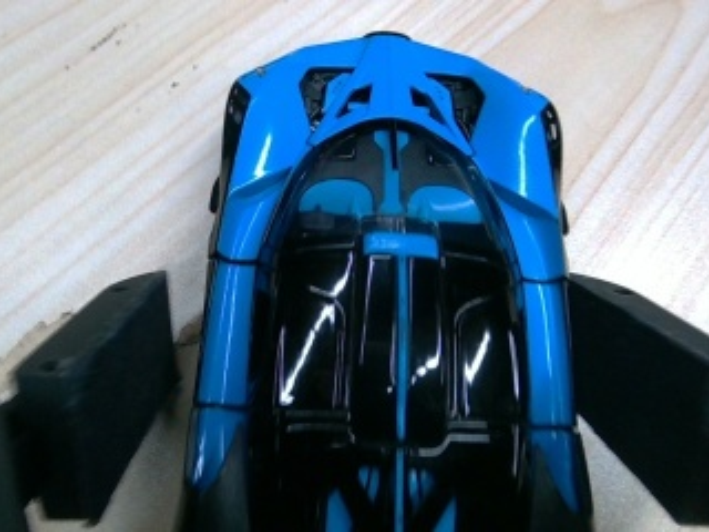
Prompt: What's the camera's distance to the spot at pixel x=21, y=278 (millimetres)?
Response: 105 millimetres.

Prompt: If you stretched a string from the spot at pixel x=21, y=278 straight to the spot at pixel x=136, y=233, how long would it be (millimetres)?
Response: 28 millimetres.

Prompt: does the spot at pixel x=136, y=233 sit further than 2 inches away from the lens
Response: Yes.

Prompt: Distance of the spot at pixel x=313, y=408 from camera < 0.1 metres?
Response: Yes.

